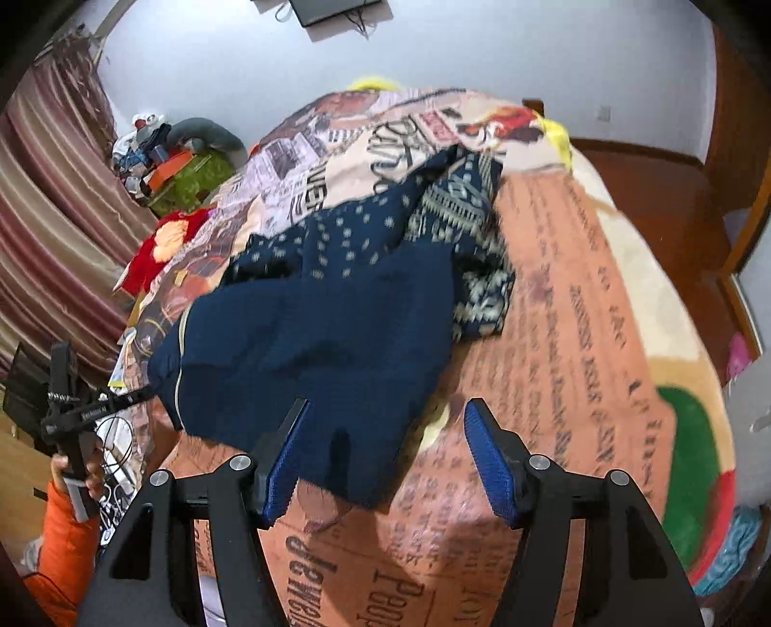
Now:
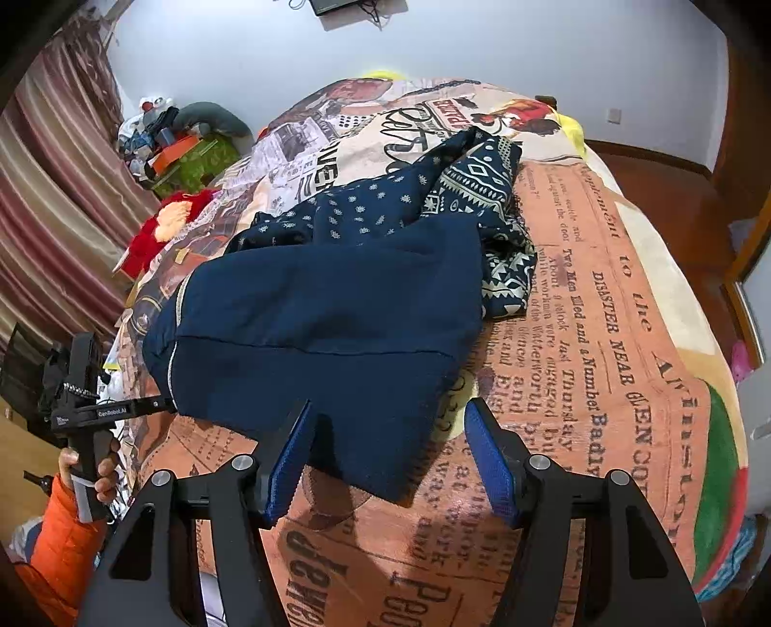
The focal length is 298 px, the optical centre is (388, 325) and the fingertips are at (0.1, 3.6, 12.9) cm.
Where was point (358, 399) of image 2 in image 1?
[342, 423]
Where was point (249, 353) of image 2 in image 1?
[247, 380]
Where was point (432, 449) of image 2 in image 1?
[407, 465]
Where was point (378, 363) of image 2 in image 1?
[360, 391]
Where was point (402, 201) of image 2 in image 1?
[386, 225]
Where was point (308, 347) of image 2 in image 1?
[300, 374]
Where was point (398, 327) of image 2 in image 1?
[379, 355]
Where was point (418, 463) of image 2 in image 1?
[393, 477]
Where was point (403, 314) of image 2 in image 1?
[380, 345]
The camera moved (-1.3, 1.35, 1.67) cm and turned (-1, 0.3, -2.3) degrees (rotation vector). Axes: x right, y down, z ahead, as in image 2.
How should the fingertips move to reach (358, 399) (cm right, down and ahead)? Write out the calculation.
Match in image 1: (342, 423)
Lens distortion: too large to triangulate
Estimated depth ≈ 13.0 cm
Right of the camera = (x − centre x) × depth / focal length = (358 − 388) × 13.0 / 298 = -1.3 cm
Down from the camera = (y − centre y) × depth / focal length = (399 − 325) × 13.0 / 298 = 3.2 cm
From the fingertips = (right, down, depth) − fingertips = (-1.3, 3.2, 13.0) − (0.1, 3.6, 12.9) = (-1.4, -0.4, 0.1) cm
Between the fingers? yes
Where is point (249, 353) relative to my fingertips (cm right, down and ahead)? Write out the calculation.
Match in image 1: (247, 380)
Lens distortion: too large to triangulate
Estimated depth ≈ 15.7 cm
Right of the camera ≈ -8.0 cm
Down from the camera ≈ 1.6 cm
From the fingertips = (right, down, depth) − fingertips = (-8.0, 1.6, 15.7) − (0.1, 3.6, 12.9) = (-8.1, -2.0, 2.8) cm
Between the fingers? no
